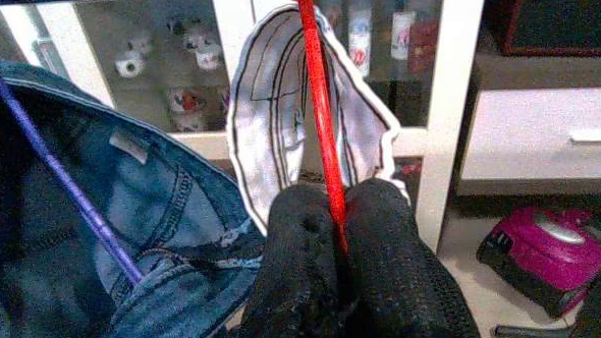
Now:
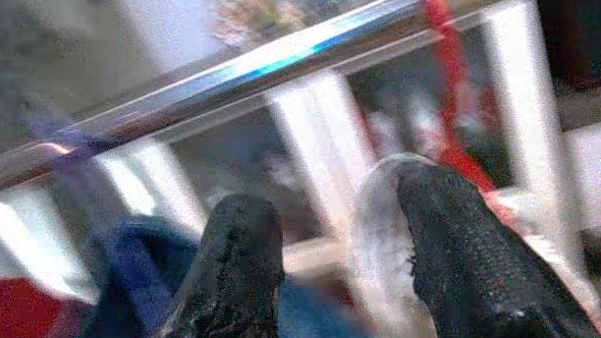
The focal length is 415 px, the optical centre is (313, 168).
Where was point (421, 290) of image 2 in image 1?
on the gripper
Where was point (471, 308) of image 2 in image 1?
on the gripper
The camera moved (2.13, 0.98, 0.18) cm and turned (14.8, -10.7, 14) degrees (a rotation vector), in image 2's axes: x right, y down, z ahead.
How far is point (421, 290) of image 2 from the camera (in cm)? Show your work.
Match in image 1: it moves with the camera, so can't triangulate
Depth ≈ 8.2 cm
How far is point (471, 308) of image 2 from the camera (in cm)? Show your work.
Match in image 1: it moves with the camera, so can't triangulate
Depth ≈ 6.2 cm
